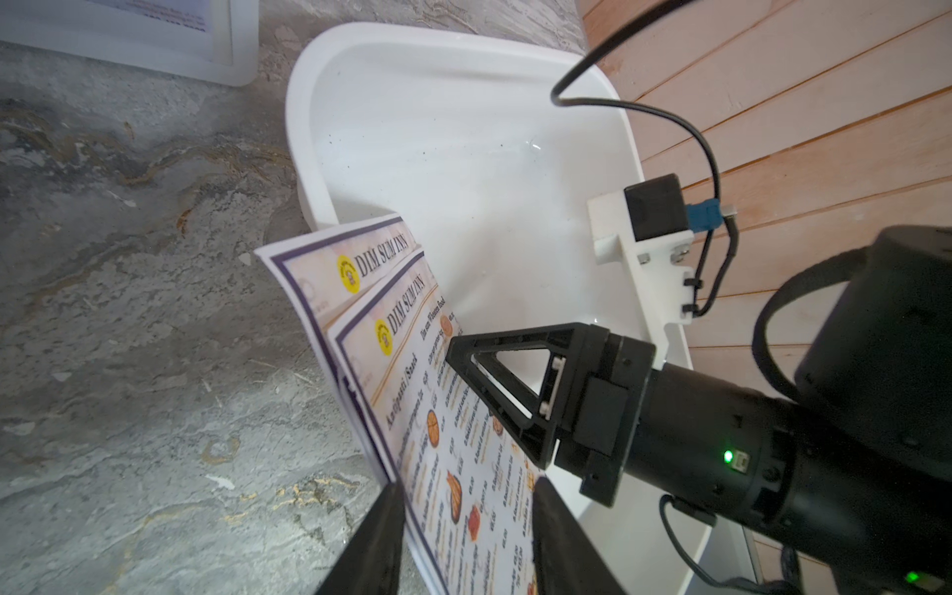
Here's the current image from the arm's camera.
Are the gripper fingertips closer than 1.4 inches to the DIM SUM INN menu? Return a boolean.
False
